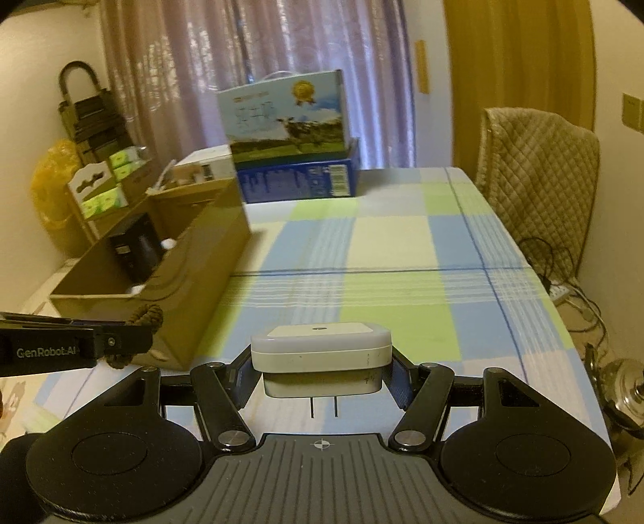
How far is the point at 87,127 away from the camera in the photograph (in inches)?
51.39

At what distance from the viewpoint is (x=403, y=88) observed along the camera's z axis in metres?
1.276

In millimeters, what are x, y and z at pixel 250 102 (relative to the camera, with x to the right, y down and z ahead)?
(-156, -384, 566)

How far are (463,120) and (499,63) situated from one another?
212 millimetres

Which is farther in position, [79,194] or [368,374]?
[79,194]

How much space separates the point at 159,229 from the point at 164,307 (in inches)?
14.01

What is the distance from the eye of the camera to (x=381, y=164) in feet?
5.180

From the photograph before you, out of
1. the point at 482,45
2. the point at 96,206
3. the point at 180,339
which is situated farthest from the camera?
the point at 96,206

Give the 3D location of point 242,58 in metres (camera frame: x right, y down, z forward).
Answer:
(-0.424, -1.188, 1.268)

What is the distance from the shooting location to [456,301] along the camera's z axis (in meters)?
0.383

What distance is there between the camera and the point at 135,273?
1.516 ft

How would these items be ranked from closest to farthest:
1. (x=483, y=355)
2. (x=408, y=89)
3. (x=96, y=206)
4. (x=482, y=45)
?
(x=483, y=355) → (x=482, y=45) → (x=96, y=206) → (x=408, y=89)

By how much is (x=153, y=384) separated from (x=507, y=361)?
1.144 ft

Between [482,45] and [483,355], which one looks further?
[482,45]

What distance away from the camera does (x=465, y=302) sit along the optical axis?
1.247 ft

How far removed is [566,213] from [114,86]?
2606 millimetres

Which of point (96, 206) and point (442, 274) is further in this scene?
point (96, 206)

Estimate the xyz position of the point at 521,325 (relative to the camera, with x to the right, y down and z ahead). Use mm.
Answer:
(259, 61, 326)

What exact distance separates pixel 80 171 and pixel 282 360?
69.96 inches

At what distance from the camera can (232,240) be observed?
0.512 metres

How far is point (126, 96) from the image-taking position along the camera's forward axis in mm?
1476

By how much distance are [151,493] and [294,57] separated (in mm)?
1729

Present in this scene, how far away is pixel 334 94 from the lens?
53.3 cm
